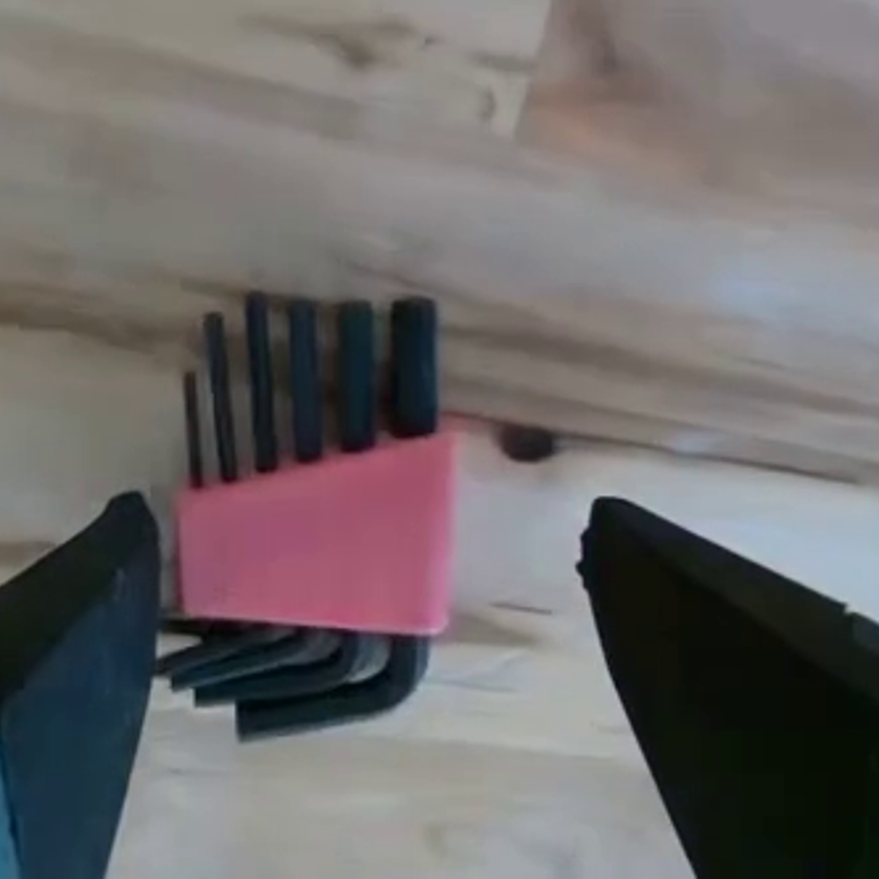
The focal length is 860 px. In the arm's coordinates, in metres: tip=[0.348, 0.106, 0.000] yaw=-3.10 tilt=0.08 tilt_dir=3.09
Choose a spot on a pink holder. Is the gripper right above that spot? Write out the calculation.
Pink holder: pixel (315, 545)
Where the gripper would land: (401, 551)
Error right in the picture ≈ -0.011 m
Error up in the picture ≈ 0.000 m
Picture right, in the arm's axes = (cos(yaw), sin(yaw)) = (cos(-3.10), sin(-3.10)) = (-0.999, -0.042)
Picture up, in the arm's axes = (-sin(yaw), cos(yaw)) = (0.042, -0.999)
Move = error right × picture right + error up × picture up = -0.011 × (-0.999, -0.042) + 0.000 × (0.042, -0.999) = (0.011, 0.000) m
New position = tip + move = (0.348, 0.106) + (0.011, 0.000) = (0.359, 0.106) m
Length of the move = √(0.011² + 0.000²) = 0.011 m
Lined up (within 0.02 m)? 0.011 < 0.02, so yes
